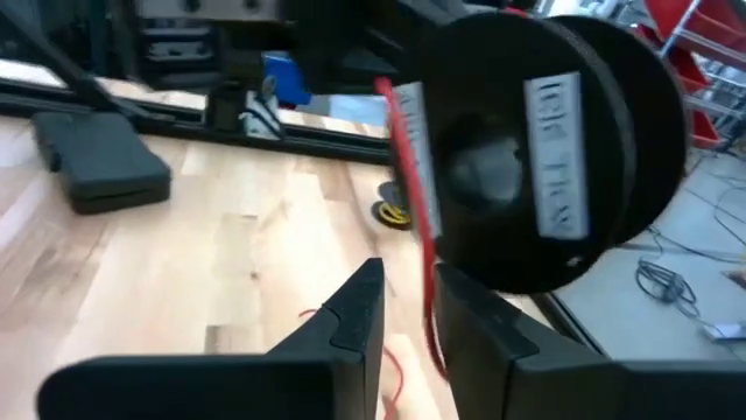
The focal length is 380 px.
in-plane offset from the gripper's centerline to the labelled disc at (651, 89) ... 5.1 cm right / 5.2 cm up
